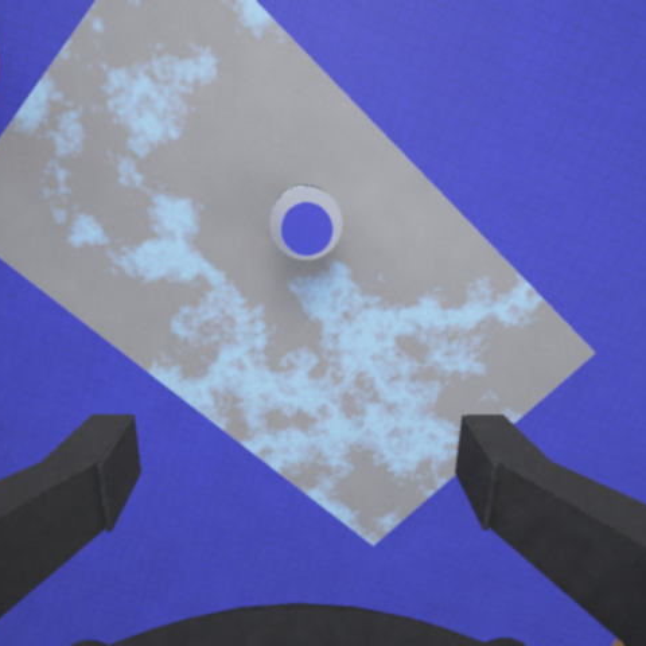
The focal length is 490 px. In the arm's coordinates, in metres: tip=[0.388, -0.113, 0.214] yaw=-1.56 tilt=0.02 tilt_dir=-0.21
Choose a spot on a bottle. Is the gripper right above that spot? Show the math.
Bottle: at (306, 222)
Where the gripper would land: (298, 258)
Gap right in the image ≈ 0.004 m
Gap up in the image ≈ 0.025 m
Image right, in the arm's axes = (cos(yaw), sin(yaw)) = (cos(-1.56), sin(-1.56)) = (0.011, -1.000)
Image up, in the arm's axes = (-sin(yaw), cos(yaw)) = (1.000, 0.011)
Move = gap right × image right + gap up × image up = 0.004 × (0.011, -1.000) + 0.025 × (1.000, 0.011) = (0.025, -0.004) m
Goal = tip + move = (0.388, -0.113) + (0.025, -0.004) = (0.413, -0.117) m
Length of the move = √(0.025² + (-0.004)²) = 0.025 m
Lined up (within 0.02 m)? 0.025 ≥ 0.02, so no
